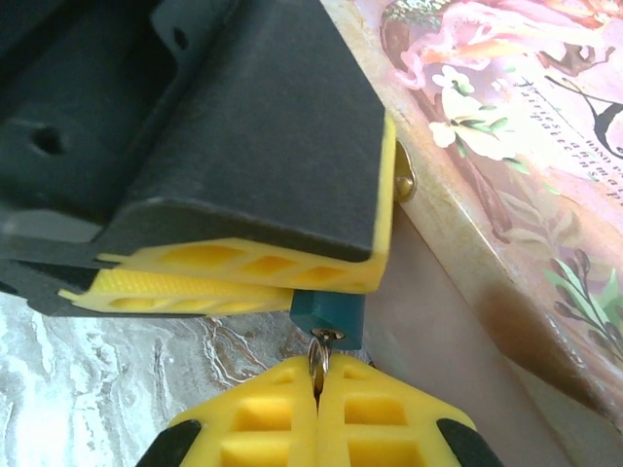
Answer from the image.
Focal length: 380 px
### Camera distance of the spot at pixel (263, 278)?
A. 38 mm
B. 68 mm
B

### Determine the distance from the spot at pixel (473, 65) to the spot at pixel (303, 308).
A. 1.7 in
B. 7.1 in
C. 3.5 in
C

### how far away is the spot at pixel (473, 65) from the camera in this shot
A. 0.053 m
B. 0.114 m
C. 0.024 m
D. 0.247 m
B

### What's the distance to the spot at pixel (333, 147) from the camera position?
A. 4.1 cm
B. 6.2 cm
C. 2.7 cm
B

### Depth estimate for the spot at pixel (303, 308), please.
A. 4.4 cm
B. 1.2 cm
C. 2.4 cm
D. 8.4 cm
D

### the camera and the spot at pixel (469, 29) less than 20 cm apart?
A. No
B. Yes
B

